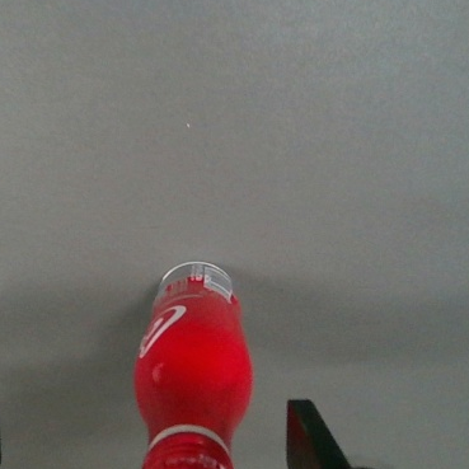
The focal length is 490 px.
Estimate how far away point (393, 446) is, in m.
0.323
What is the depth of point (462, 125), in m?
0.281
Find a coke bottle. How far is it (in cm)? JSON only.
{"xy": [192, 367], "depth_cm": 18.5}
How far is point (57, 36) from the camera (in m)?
0.282
